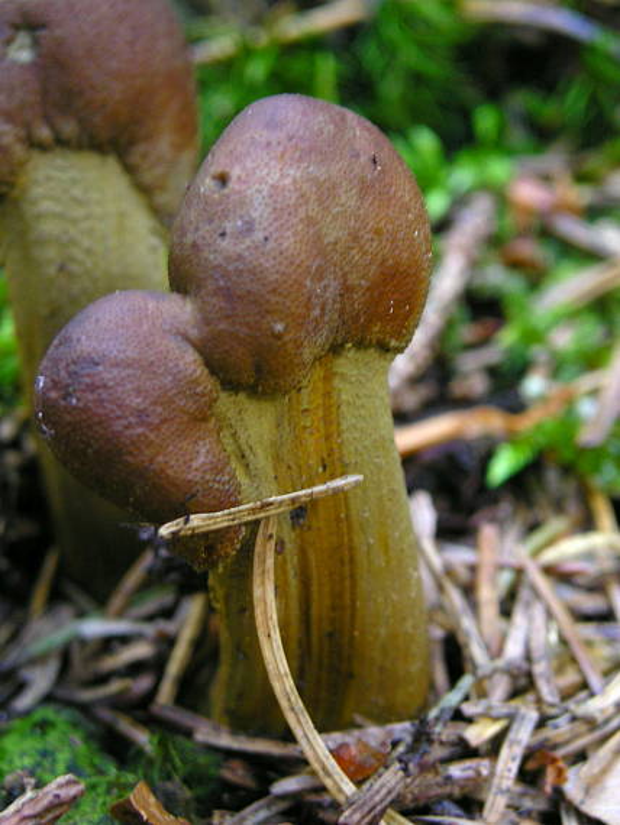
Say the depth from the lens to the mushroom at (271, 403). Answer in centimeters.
Approx. 8.9 cm.
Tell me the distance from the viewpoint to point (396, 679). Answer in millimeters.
Approx. 100 mm.
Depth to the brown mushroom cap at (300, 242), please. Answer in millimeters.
Approx. 84 mm.
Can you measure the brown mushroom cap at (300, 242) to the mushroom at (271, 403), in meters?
Approx. 0.012 m.
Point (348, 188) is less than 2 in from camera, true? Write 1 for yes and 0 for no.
0
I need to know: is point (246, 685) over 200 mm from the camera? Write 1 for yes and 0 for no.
0
